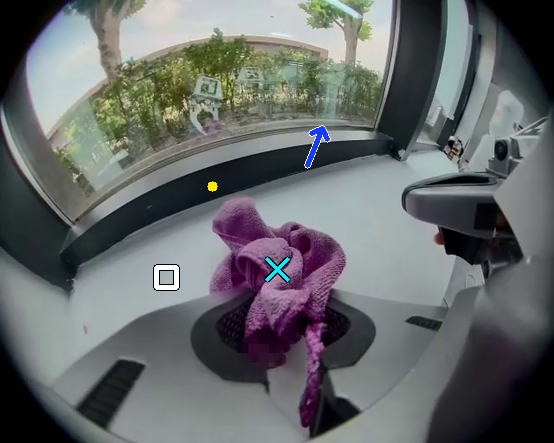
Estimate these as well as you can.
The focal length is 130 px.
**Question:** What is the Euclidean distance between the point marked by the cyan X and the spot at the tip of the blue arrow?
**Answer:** Approx. 319 millimetres

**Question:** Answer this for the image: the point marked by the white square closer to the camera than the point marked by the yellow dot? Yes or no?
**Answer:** Yes

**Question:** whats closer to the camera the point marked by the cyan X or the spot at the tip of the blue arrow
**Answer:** The point marked by the cyan X

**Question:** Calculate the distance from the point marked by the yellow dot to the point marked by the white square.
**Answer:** Approx. 131 millimetres

